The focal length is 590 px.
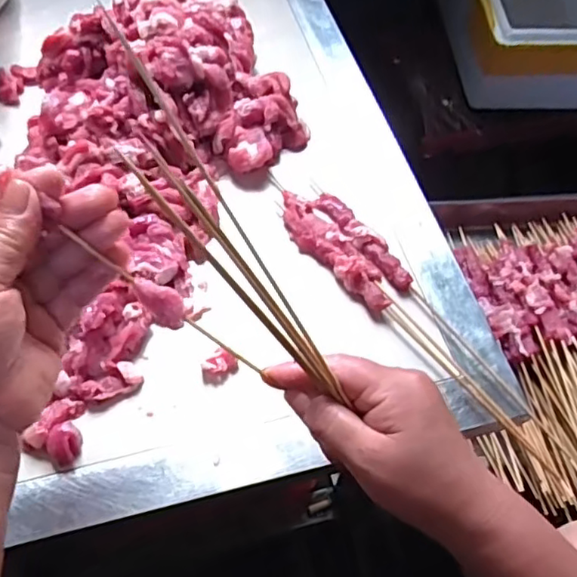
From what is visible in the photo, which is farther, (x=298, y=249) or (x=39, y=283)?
(x=298, y=249)

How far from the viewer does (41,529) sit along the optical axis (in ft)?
1.123

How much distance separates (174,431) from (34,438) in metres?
0.085

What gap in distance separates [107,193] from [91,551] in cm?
64.3

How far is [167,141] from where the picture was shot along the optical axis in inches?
18.84

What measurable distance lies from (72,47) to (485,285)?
0.452 m

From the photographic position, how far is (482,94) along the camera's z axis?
2.884 ft

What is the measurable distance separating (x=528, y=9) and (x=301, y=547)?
0.938 m

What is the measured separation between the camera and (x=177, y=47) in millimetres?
483

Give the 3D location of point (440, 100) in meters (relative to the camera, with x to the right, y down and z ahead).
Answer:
(0.225, -0.275, 0.904)

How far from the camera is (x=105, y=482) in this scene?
36.0 centimetres

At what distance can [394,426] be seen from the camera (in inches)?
11.84

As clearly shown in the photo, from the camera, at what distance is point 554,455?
54.7cm

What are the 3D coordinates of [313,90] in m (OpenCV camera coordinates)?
(0.023, -0.189, 0.586)

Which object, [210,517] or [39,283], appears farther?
[210,517]

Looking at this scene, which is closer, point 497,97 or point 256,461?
point 256,461

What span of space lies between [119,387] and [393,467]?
19.0 cm

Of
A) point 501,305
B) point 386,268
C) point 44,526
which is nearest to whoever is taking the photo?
point 44,526

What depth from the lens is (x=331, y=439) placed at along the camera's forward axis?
0.311 metres

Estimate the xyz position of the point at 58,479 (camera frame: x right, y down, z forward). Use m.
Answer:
(-0.142, 0.119, 0.360)

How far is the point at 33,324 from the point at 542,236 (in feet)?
1.840

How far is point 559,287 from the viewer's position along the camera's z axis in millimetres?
613

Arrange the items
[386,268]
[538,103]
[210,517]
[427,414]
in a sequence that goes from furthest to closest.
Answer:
[538,103], [210,517], [386,268], [427,414]
